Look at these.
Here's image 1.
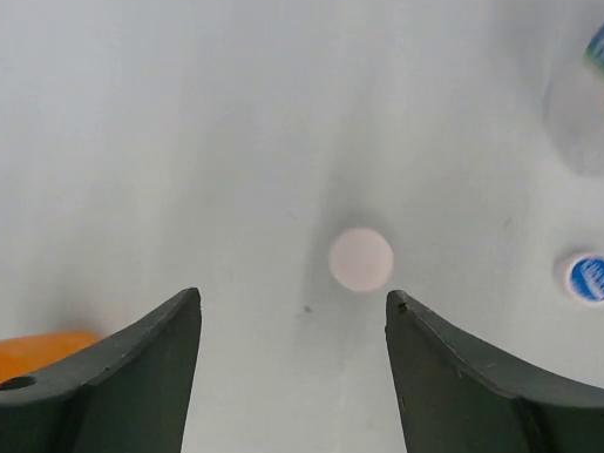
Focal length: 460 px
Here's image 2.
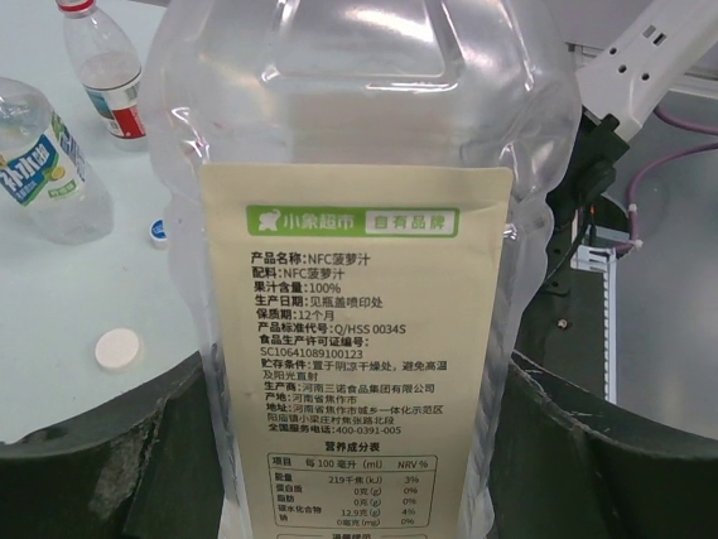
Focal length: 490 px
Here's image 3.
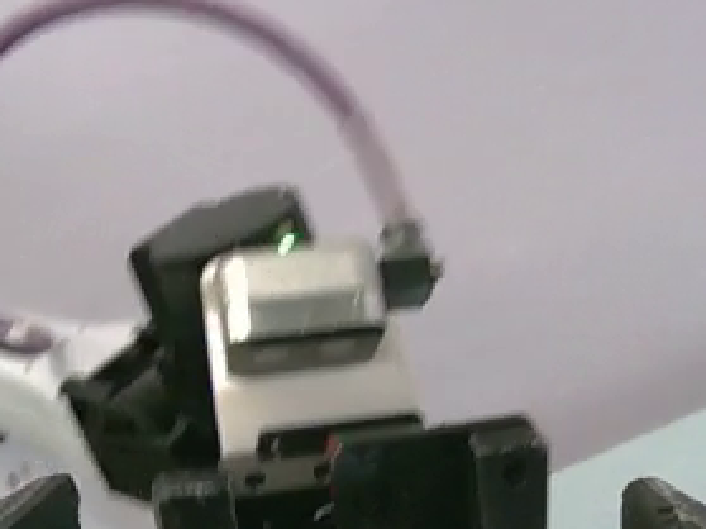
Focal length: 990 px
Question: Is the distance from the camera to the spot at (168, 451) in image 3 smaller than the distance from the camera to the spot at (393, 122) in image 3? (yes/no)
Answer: Yes

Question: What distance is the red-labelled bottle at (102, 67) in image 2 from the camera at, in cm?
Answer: 49.5 cm

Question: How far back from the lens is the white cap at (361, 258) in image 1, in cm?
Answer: 29.4 cm

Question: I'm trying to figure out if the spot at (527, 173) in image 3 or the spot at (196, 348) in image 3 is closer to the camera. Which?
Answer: The spot at (196, 348) in image 3

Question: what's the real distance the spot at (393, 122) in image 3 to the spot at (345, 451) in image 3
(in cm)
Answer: 59.0 cm

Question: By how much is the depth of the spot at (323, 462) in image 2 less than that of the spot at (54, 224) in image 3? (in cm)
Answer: 68.2 cm

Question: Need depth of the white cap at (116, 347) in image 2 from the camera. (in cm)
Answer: 45.1 cm

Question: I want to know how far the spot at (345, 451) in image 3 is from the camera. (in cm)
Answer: 25.8 cm

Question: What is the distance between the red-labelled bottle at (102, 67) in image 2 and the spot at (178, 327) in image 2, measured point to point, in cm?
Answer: 27.1 cm

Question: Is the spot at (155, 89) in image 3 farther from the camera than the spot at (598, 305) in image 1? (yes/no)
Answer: Yes

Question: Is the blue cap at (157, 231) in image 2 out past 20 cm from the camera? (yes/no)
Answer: Yes

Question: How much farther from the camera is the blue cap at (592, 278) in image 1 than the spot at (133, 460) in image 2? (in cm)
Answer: 18.2 cm

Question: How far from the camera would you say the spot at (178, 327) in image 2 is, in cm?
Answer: 46.6 cm

